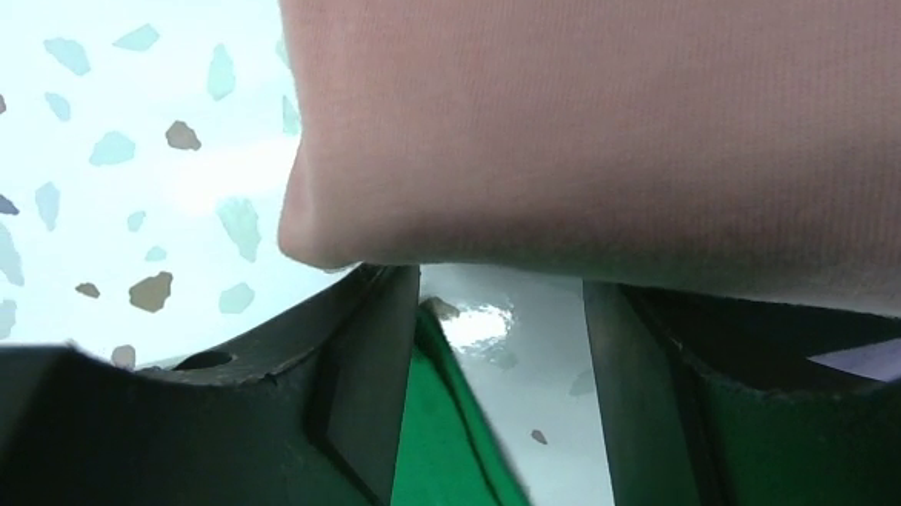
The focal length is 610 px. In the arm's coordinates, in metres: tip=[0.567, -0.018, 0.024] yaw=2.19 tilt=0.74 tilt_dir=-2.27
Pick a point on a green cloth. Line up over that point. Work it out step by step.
Green cloth: pixel (455, 489)
Going straight down, the gripper lands at: (505, 241)
Gap right in the image ≈ -0.015 m
Gap up in the image ≈ -0.079 m
Image right, in the arm's axes = (cos(yaw), sin(yaw)) = (cos(2.19), sin(2.19)) = (-0.580, 0.814)
Image up, in the arm's axes = (-sin(yaw), cos(yaw)) = (-0.814, -0.580)
Move = gap right · image right + gap up · image up = -0.015 · (-0.580, 0.814) + (-0.079) · (-0.814, -0.580) = (0.073, 0.034) m
Goal = tip + move = (0.567, -0.018) + (0.073, 0.034) = (0.640, 0.016) m
Distance to move = √(0.073² + 0.034²) = 0.081 m
Lined up already (within 0.02 m)? 0.081 ≥ 0.02, so no
